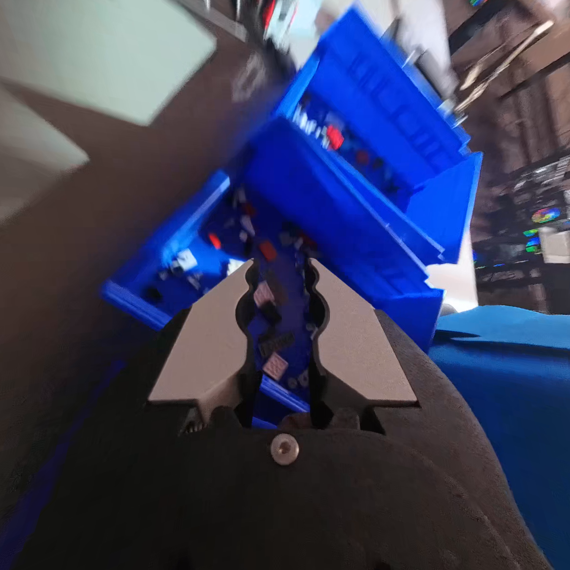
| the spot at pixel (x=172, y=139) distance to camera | 10.7 inches |
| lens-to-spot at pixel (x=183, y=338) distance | 3.2 inches |
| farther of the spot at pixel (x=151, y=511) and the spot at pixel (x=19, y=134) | the spot at pixel (x=19, y=134) |
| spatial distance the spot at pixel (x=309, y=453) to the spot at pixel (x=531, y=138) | 174.2 inches |
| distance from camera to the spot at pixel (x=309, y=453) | 2.0 inches |
